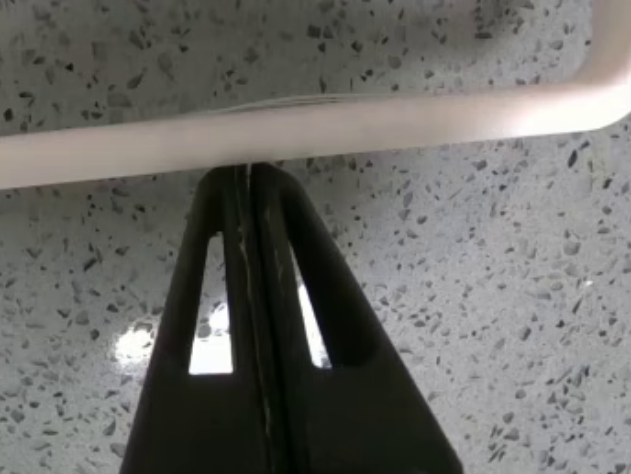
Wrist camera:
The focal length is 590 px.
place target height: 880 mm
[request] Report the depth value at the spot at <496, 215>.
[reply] The camera is 0.171 metres from the spot at <496, 215>.
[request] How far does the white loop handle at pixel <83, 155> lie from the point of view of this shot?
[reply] The depth is 0.096 metres.
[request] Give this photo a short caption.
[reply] Gripper at a pale bar
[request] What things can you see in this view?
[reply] I can see a dark two-fingered gripper, a pale bar with a curved corner, and a speckled grey surface with bright reflections.
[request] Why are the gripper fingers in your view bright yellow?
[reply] They're black, not yellow.
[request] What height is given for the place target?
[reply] The place target height is given as 880 mm.
